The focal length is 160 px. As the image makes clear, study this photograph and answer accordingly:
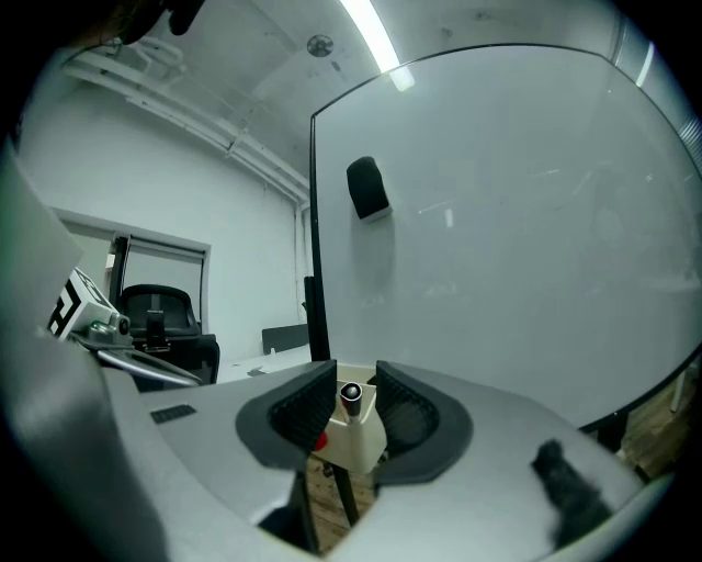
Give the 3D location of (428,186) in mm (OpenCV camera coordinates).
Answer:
(111, -142, 215)

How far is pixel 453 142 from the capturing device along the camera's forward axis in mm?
195

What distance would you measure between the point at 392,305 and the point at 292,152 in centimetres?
302.5

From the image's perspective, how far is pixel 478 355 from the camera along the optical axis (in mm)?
164

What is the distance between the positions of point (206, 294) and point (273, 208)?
143.1 centimetres

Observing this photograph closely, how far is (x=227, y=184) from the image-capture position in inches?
56.51

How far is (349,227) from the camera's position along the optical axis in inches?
11.10

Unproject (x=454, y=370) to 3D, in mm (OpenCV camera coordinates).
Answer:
(128, 113, 176)

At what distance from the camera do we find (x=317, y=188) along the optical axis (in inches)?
13.40

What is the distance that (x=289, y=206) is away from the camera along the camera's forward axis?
230.0 cm

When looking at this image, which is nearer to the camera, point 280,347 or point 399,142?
point 399,142

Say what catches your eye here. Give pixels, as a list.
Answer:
- black-capped whiteboard marker [350, 394]

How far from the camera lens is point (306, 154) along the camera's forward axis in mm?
2270

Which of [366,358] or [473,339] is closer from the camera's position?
[473,339]

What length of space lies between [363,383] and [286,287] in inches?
78.10

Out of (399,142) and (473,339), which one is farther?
(399,142)

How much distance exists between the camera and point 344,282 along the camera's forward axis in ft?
0.91

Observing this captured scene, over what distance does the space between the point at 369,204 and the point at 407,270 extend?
0.368 ft
